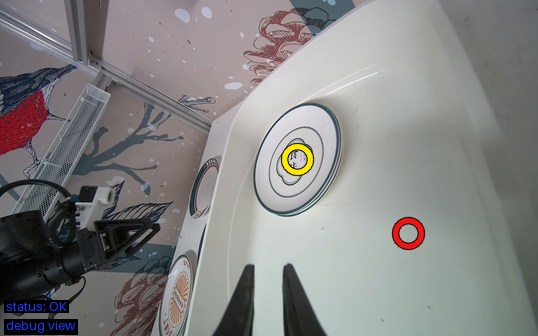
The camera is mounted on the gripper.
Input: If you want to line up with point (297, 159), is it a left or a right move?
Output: Right.
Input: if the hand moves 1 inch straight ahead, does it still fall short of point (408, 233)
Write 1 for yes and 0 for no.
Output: 1
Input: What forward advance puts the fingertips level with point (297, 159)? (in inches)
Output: About 8.7 inches.
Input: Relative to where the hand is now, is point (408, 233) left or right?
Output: Right, that's it.
